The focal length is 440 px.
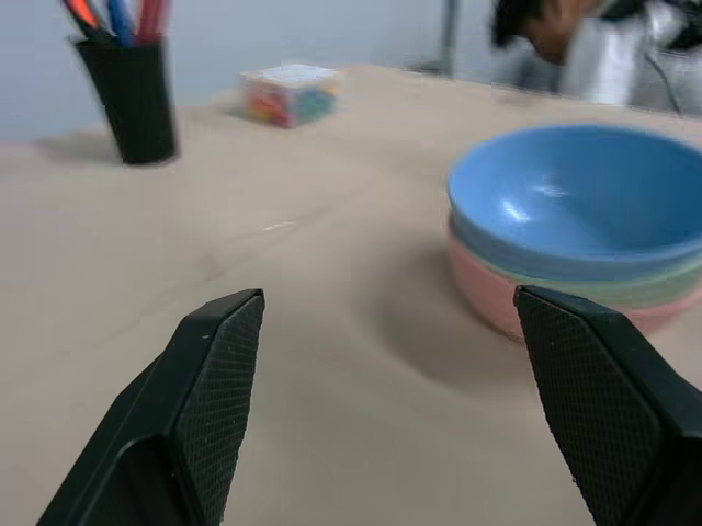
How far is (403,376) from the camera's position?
229 mm

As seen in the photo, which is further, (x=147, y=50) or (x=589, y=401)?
(x=147, y=50)

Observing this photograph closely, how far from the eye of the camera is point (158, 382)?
6.3cm

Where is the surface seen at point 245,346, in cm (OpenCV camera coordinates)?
(-2.2, 1.7, 8.8)

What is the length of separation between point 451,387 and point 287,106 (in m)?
0.432

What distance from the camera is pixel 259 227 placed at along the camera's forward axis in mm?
359

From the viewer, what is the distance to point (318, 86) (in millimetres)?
569

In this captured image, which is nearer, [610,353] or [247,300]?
[610,353]

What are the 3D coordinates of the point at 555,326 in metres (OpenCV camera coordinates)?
(0.040, 0.012, 0.084)

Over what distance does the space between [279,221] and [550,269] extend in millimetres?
234

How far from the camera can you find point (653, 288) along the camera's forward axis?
7.37 inches

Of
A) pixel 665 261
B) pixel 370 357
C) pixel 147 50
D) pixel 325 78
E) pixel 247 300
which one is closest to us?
pixel 247 300

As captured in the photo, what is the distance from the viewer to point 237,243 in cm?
33.9

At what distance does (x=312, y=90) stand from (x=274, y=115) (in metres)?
0.059

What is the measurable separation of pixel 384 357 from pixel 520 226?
12.2 cm

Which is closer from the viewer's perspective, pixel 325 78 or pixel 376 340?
pixel 376 340

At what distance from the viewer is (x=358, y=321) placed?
0.860ft

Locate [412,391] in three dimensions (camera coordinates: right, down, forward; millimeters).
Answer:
(31, 65, 220)

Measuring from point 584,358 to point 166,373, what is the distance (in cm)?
6.8

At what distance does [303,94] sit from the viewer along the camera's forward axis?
55.3cm

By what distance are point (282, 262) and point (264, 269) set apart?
14mm

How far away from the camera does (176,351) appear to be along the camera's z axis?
0.227 ft

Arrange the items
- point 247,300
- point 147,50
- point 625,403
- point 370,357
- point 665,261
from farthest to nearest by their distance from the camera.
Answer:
1. point 147,50
2. point 370,357
3. point 665,261
4. point 247,300
5. point 625,403
